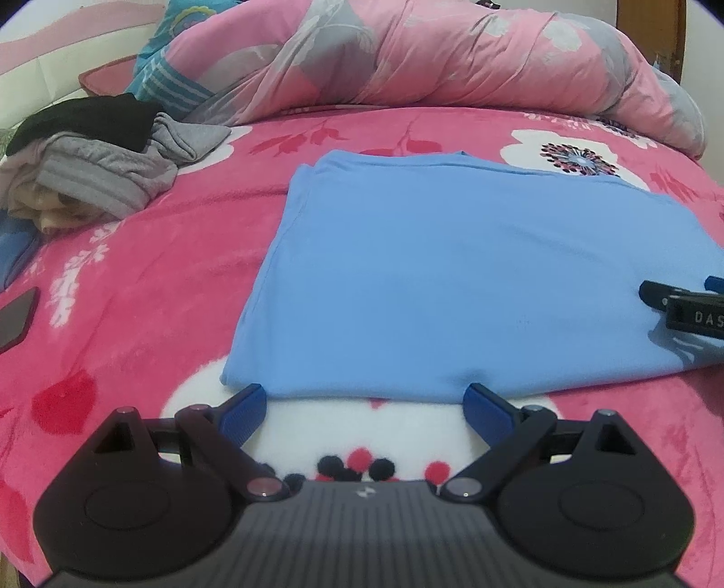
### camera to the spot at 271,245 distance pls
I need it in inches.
approx. 9.0 in

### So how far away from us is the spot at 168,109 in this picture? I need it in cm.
approx. 49.1 cm

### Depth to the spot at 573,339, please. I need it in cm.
approx. 16.1 cm

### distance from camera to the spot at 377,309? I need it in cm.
approx. 18.6 cm

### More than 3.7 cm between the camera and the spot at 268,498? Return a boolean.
true

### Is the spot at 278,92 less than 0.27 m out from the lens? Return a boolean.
false

